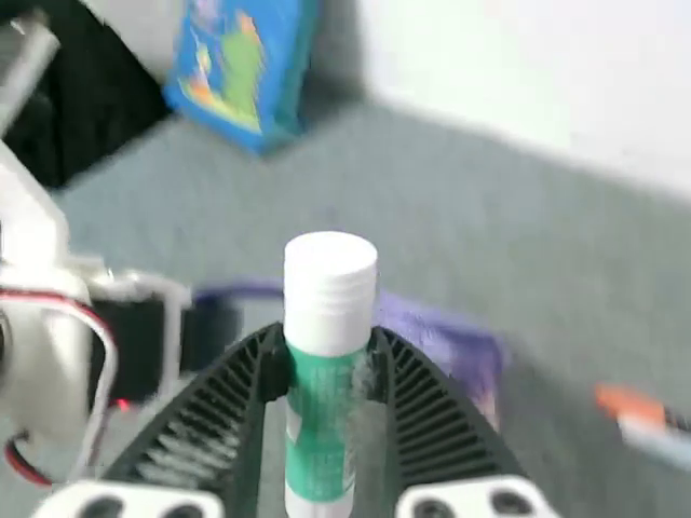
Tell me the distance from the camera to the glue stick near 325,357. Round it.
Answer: 5 in
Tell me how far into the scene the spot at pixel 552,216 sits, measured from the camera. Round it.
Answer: 17 in
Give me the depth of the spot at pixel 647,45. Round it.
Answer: 15 in
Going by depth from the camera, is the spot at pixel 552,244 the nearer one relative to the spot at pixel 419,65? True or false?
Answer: true
